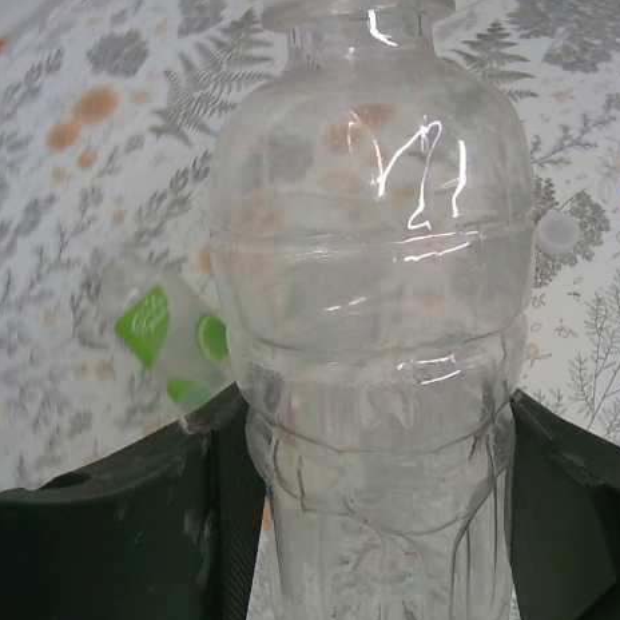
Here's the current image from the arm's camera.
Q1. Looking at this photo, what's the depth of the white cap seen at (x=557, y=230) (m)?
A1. 0.396 m.

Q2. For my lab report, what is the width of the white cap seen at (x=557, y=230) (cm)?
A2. 3.3 cm.

